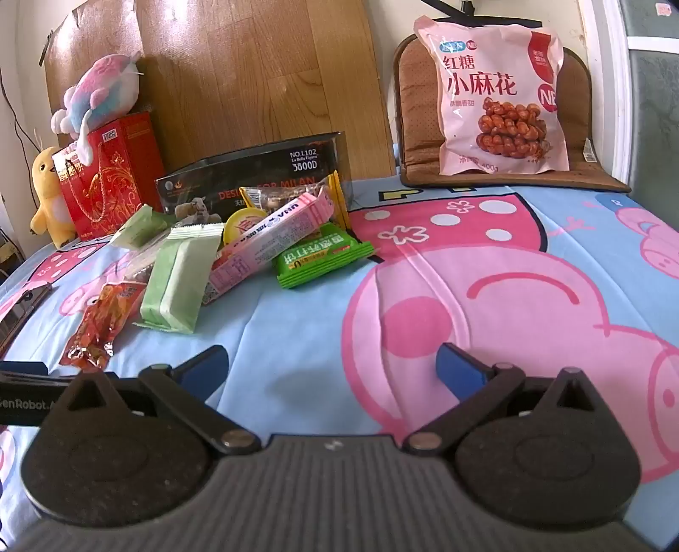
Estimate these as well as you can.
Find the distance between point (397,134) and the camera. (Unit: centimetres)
Somewhere near 46.7 cm.
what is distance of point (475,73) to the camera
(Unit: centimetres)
Depth: 31.6 cm.
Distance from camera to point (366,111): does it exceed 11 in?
yes
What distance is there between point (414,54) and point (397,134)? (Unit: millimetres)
The distance is about 137 mm.
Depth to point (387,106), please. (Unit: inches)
I'd say 17.8 in.
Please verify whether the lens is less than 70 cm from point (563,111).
yes
